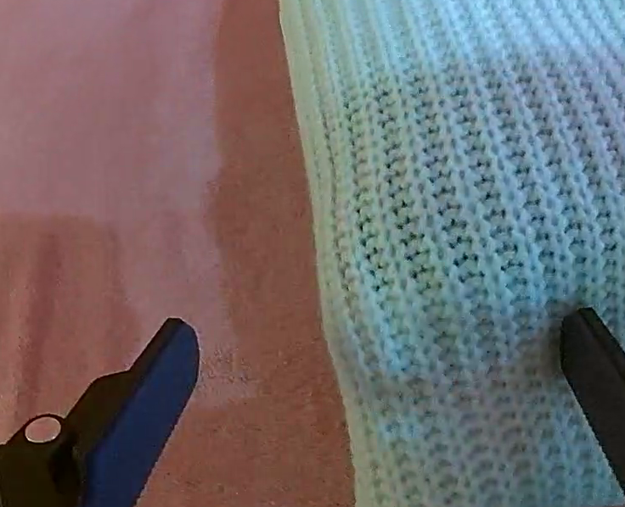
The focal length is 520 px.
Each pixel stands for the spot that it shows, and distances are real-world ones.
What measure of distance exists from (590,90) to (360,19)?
72mm

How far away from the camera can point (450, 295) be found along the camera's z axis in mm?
113

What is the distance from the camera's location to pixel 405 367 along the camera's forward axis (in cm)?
11.6

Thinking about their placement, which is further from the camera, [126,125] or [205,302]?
[126,125]

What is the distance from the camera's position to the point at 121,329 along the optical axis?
18.3cm

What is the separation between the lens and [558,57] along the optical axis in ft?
0.412

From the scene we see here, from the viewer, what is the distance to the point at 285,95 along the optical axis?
0.704 ft

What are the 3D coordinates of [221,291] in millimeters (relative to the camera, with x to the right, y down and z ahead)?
(-32, 14, 184)

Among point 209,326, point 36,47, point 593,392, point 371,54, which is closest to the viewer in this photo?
point 593,392

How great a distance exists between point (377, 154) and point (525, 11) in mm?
67

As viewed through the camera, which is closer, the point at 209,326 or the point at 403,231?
the point at 403,231

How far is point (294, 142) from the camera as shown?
0.671ft

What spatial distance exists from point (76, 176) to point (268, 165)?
0.091 meters

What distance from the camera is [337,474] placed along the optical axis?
15.5 cm

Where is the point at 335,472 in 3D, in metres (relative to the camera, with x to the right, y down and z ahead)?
(0.005, 0.070, 0.156)

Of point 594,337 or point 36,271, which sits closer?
point 594,337

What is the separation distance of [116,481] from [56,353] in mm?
126

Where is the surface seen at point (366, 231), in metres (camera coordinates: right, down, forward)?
(0.013, -0.005, 0.123)

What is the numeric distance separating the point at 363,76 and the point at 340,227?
0.145 ft

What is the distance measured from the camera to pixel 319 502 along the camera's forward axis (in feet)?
0.503

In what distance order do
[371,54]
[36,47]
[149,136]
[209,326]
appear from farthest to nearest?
[36,47]
[149,136]
[209,326]
[371,54]

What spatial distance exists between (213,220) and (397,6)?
103 millimetres

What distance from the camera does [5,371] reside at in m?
0.183
